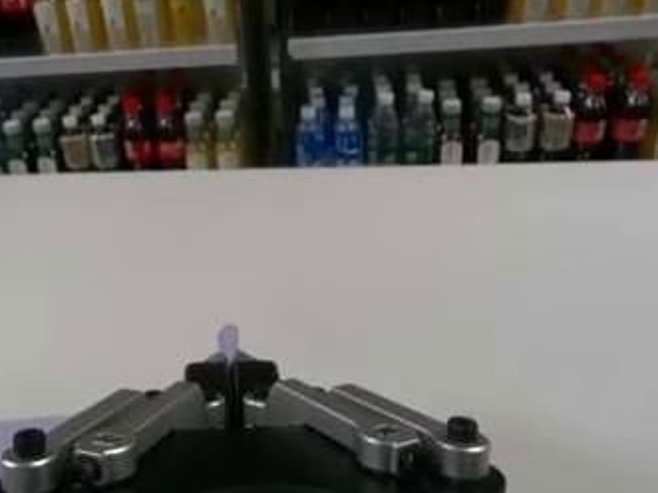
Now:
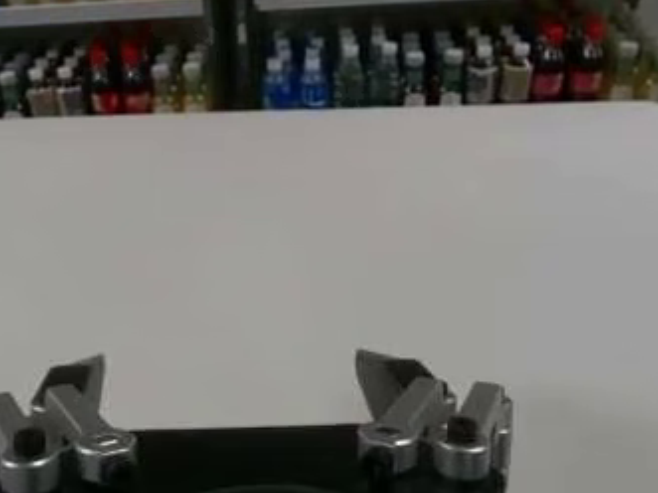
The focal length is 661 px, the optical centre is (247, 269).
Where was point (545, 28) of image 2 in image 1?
[586, 76]
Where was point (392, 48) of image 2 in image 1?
[428, 96]
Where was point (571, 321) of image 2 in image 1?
[642, 412]
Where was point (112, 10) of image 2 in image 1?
[147, 59]
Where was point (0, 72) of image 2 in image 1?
[35, 119]
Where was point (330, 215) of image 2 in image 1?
[368, 282]
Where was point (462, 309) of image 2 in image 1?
[516, 394]
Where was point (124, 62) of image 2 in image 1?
[157, 109]
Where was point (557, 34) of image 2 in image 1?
[599, 82]
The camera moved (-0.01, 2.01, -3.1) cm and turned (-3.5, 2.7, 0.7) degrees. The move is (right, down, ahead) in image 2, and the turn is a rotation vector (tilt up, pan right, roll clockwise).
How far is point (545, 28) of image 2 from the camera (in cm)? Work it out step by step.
Same point in image 1: (586, 76)
Lens distortion: small
Corrected for the turn = (586, 76) rotated by (3.5, -2.7, -0.7) degrees = (551, 32)
Parallax in x = 551 - 545 = 6 px, too small to triangulate
Depth ≈ 139.0 cm
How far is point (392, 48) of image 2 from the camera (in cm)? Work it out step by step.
Same point in image 1: (428, 96)
Lens distortion: small
Corrected for the turn = (428, 96) rotated by (3.5, -2.7, -0.7) degrees = (395, 52)
Parallax in y = 52 - 48 = 4 px, too small to triangulate
Depth ≈ 139.1 cm
